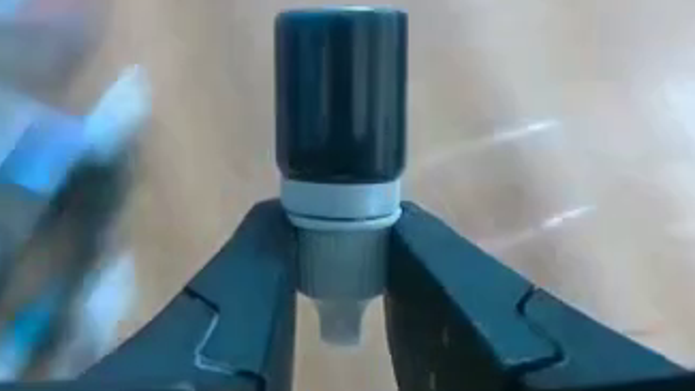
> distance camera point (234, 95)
314 mm
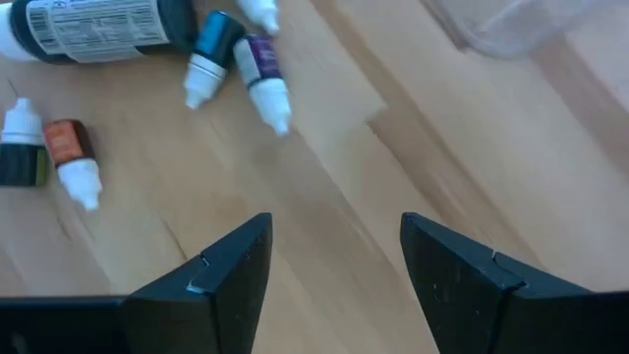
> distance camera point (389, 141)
161 mm
